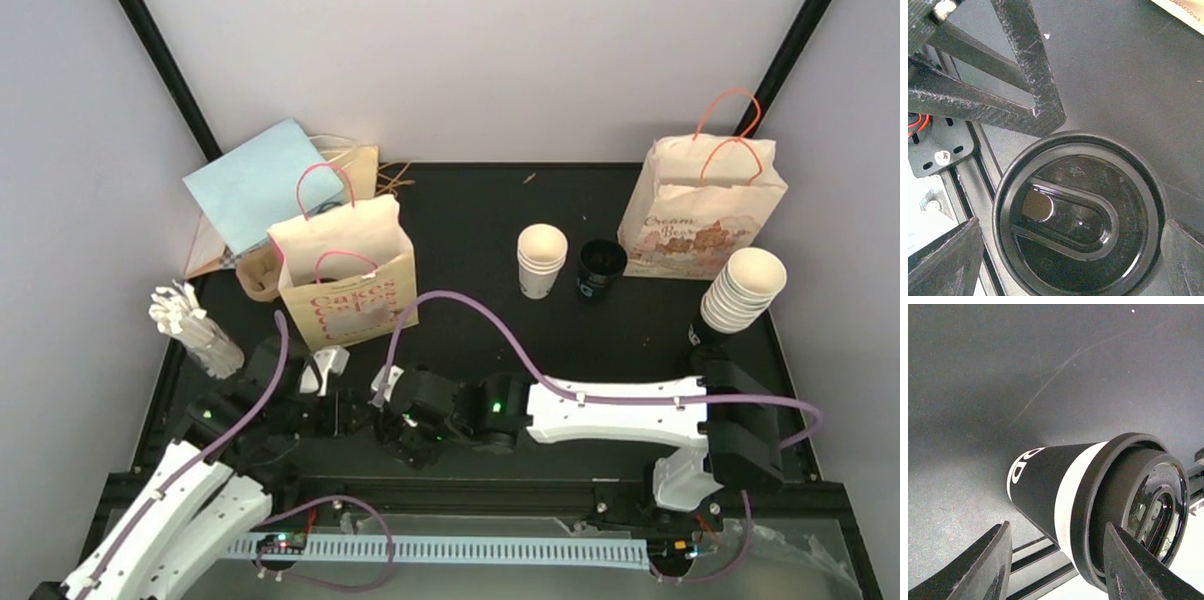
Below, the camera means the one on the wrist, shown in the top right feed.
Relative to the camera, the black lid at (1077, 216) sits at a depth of eleven centimetres.
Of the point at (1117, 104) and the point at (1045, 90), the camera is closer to the point at (1045, 90).
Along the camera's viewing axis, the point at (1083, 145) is twelve centimetres out.
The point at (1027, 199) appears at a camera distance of twelve centimetres.
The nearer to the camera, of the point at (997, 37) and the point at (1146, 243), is the point at (1146, 243).
